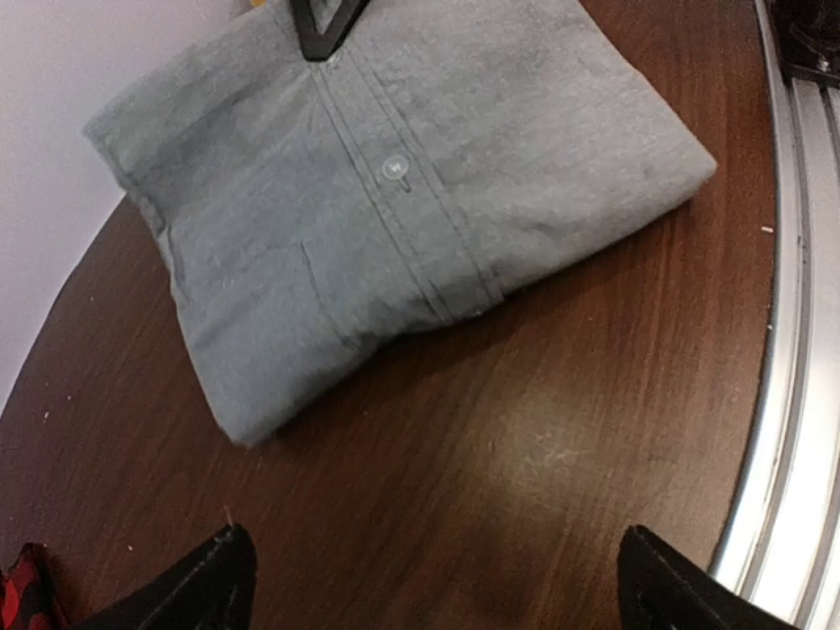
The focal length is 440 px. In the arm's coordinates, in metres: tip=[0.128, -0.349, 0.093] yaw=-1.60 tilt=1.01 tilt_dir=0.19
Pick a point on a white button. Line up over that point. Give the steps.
White button: pixel (395, 169)
Going straight down, the gripper lands at: (502, 561)
Offset right in the picture ≈ -0.023 m
Offset up in the picture ≈ 0.155 m
Picture right, in the arm's axes = (cos(yaw), sin(yaw)) = (cos(-1.60), sin(-1.60)) = (-0.029, -1.000)
Picture up, in the arm's axes = (-sin(yaw), cos(yaw)) = (1.000, -0.029)
Move = offset right · picture right + offset up · picture up = -0.023 · (-0.029, -1.000) + 0.155 · (1.000, -0.029) = (0.156, 0.019) m
Target = tip + move = (0.128, -0.349) + (0.156, 0.019) = (0.284, -0.330) m
Length of the move = √(0.156² + 0.019²) = 0.157 m
Lined up to begin with (within 0.02 m)? 0.157 ≥ 0.02, so no
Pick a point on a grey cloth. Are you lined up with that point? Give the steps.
Grey cloth: pixel (260, 160)
Going straight down, the gripper lands at: (502, 561)
Offset right in the picture ≈ -0.088 m
Offset up in the picture ≈ 0.169 m
Picture right, in the arm's axes = (cos(yaw), sin(yaw)) = (cos(-1.60), sin(-1.60)) = (-0.029, -1.000)
Picture up, in the arm's axes = (-sin(yaw), cos(yaw)) = (1.000, -0.029)
Move = offset right · picture right + offset up · picture up = -0.088 · (-0.029, -1.000) + 0.169 · (1.000, -0.029) = (0.172, 0.083) m
Target = tip + move = (0.128, -0.349) + (0.172, 0.083) = (0.300, -0.266) m
Length of the move = √(0.172² + 0.083²) = 0.191 m
Lined up (within 0.02 m)? 0.191 ≥ 0.02, so no
